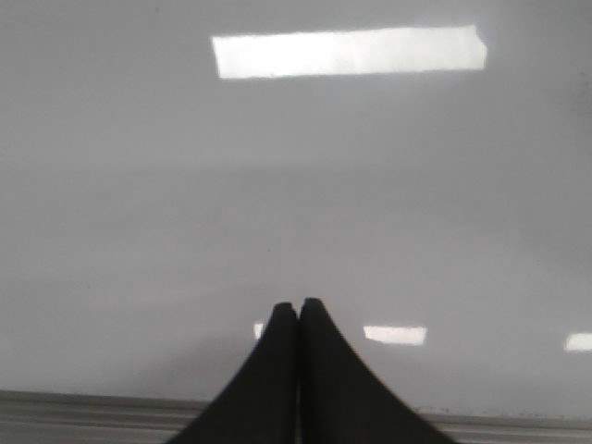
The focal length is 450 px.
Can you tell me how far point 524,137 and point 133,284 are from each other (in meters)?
0.149

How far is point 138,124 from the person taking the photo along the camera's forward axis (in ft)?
0.545

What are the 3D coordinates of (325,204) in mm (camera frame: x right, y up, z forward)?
(9, 3, 162)

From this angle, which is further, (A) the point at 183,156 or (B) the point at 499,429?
(A) the point at 183,156

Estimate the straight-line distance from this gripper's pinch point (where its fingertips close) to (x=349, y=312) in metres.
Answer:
0.044

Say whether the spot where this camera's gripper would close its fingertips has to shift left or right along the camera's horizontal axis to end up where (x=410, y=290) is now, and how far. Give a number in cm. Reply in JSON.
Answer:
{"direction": "right", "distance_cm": 3.8}

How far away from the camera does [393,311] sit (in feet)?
0.513

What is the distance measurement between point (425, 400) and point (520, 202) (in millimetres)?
75

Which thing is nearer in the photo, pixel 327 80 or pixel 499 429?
pixel 499 429

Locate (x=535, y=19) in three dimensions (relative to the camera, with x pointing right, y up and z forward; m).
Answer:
(0.084, 0.069, 0.163)

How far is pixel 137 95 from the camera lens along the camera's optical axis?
16.7 centimetres

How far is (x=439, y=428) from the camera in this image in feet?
0.478

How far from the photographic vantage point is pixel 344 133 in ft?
0.538

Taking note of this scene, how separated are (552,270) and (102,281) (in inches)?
6.27

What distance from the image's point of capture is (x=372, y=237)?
0.160 meters

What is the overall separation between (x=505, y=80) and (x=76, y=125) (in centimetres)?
15.6

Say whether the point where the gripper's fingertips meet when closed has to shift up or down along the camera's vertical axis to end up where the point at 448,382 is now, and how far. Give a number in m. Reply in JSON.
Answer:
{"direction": "down", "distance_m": 0.024}

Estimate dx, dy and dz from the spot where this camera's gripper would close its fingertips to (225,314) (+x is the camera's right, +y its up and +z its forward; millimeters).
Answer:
(-27, -4, 44)

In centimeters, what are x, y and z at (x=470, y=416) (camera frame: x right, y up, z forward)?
(5.4, -6.5, 14.5)

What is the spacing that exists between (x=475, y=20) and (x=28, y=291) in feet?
0.620

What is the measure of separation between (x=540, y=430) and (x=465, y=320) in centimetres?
3.8

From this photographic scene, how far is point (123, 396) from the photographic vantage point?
0.528 feet

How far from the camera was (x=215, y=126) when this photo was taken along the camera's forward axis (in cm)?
16.6

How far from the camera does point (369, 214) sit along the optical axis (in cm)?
16.1
